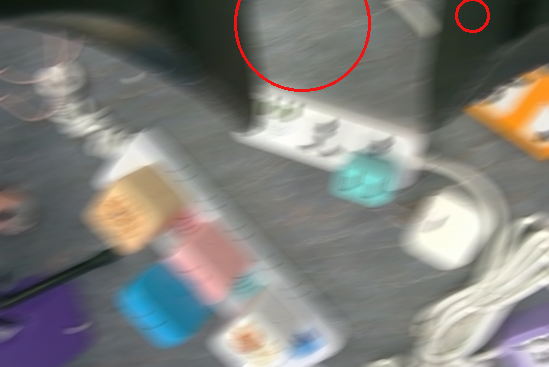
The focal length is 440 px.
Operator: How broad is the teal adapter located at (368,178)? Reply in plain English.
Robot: For the teal adapter located at (368,178), the width is 4.2 centimetres.
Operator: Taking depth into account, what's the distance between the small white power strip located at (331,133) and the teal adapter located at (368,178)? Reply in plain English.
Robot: As the crow flies, the small white power strip located at (331,133) to the teal adapter located at (368,178) is 6.5 centimetres.
